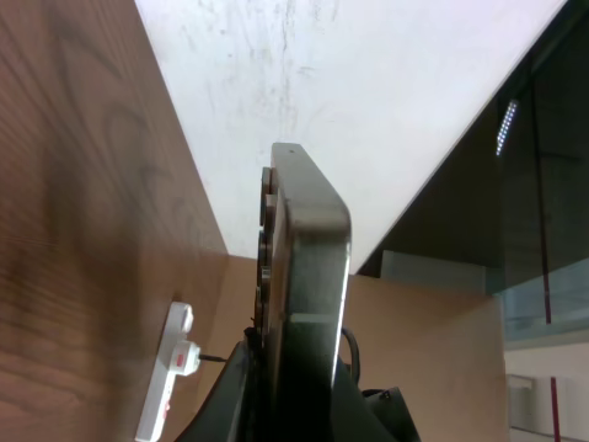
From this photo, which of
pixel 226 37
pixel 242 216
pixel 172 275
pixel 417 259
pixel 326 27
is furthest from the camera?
pixel 417 259

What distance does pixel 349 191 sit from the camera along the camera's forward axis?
0.648 m

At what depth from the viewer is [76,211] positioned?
33.0cm

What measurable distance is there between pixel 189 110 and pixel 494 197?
25.97 inches

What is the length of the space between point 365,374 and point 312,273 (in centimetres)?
103.2

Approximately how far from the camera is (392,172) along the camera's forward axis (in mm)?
571

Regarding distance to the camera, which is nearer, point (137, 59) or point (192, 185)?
point (137, 59)

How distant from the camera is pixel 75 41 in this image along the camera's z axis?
290 millimetres

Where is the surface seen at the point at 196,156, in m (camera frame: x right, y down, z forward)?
(-0.153, -0.100, 0.625)

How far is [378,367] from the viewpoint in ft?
3.331

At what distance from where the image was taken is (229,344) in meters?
1.044

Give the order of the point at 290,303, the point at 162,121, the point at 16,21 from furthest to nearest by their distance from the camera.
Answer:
the point at 162,121 → the point at 16,21 → the point at 290,303

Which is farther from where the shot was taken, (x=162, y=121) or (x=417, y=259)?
(x=417, y=259)

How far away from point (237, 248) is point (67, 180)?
760mm

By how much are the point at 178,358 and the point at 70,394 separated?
0.234 m

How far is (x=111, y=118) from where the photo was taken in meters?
0.360

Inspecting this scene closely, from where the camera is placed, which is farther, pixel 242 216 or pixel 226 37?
pixel 242 216

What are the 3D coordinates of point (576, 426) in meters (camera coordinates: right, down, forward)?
(1.966, 1.435, 2.740)

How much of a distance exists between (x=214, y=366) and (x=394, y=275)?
1.763 ft

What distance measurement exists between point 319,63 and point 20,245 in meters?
0.301

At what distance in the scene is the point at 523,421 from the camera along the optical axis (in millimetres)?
2939

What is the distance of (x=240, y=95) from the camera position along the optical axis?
0.467 metres

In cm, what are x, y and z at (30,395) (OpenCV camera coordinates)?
(-20.5, 13.5, 30.7)
